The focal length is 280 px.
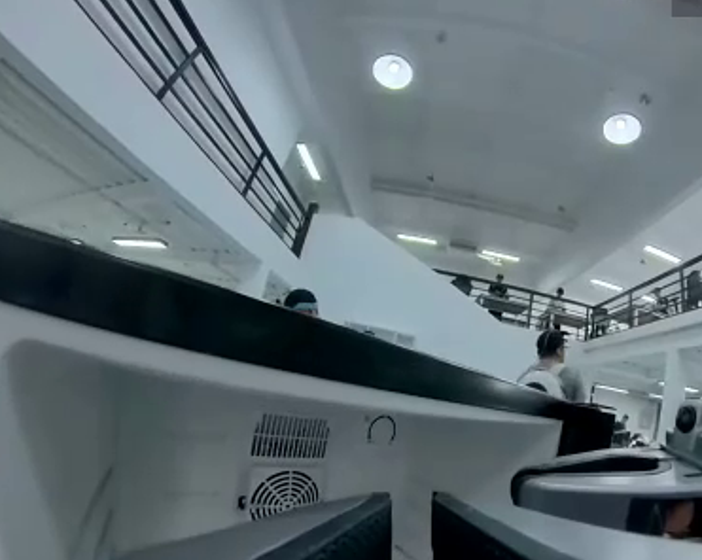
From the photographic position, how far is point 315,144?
4863mm

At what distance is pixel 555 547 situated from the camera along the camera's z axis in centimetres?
3.7

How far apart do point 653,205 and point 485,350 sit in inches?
157.32

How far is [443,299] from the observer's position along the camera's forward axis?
4139 mm

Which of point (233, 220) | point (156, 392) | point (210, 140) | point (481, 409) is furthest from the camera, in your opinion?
point (233, 220)

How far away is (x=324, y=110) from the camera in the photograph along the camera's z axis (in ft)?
14.001

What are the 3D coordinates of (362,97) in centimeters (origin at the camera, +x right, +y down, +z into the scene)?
(8.6, -284.0, 429.2)

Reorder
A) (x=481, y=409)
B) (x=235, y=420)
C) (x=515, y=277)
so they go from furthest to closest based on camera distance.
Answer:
(x=515, y=277)
(x=235, y=420)
(x=481, y=409)

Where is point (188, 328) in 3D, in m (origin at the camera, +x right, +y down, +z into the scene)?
(-0.050, 0.013, 0.083)

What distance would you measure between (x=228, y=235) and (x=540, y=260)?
6164mm

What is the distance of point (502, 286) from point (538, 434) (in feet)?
19.849

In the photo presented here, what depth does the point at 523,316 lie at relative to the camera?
5.213 m

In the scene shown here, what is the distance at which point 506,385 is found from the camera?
0.159 metres

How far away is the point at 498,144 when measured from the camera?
4142 mm

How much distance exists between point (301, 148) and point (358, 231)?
1.739 metres

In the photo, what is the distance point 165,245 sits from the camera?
4.218m

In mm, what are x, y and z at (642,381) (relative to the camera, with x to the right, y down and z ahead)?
(5720, 1700, 3603)

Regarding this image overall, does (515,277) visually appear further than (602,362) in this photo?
Yes

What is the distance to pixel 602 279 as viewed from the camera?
4.957m

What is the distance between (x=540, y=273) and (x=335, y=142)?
16.354 feet

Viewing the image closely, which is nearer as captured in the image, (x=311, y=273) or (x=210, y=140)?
(x=210, y=140)

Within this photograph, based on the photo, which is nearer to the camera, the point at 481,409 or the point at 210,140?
the point at 481,409

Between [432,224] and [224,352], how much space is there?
6739 mm
